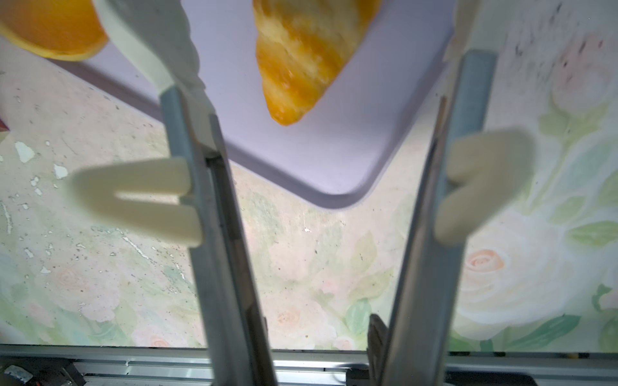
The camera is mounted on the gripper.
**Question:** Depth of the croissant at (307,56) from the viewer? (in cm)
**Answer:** approximately 11.4 cm

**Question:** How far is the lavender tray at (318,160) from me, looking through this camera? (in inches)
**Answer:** approximately 6.8 in

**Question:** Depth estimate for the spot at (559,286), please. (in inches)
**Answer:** approximately 7.5 in

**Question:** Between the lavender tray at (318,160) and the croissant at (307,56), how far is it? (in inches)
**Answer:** approximately 2.8 in

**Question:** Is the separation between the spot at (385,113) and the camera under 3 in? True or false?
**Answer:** false

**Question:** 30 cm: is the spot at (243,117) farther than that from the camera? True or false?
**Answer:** false

